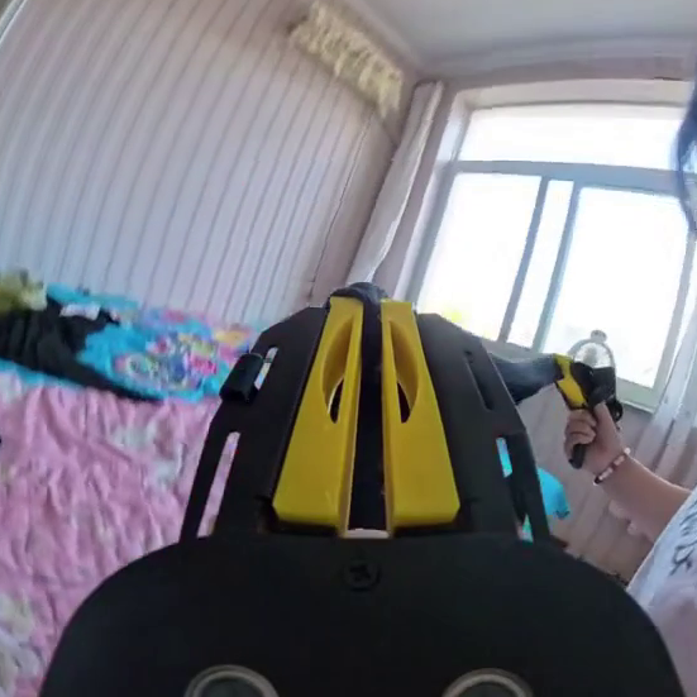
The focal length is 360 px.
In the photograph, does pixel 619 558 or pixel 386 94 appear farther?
pixel 386 94

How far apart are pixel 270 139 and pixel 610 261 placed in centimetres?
289.3

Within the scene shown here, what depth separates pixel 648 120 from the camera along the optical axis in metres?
1.89

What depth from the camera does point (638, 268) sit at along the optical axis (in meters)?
2.03

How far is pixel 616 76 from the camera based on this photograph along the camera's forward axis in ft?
5.89

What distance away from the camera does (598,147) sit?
2238 mm

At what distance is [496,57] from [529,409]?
3246mm

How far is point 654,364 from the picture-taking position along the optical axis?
1907 millimetres

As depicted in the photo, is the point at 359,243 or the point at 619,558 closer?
the point at 619,558

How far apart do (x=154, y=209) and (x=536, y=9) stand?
340.5 centimetres

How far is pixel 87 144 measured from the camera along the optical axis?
5.802ft

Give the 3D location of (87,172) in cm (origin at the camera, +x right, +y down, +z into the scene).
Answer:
(-181.3, -110.7, 186.0)

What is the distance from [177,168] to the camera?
2.24m

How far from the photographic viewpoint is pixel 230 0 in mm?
1759

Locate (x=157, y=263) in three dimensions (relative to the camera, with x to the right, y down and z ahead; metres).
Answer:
(-1.473, -0.601, 2.463)

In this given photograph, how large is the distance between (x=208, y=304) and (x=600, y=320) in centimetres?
312.8

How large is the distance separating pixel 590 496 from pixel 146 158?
3.88 metres

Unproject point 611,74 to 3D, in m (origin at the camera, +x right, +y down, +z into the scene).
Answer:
(2.167, -2.187, 1.820)

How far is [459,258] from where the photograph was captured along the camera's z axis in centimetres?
322.0

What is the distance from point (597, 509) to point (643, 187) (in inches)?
95.68

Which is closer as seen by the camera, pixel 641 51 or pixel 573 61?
pixel 641 51
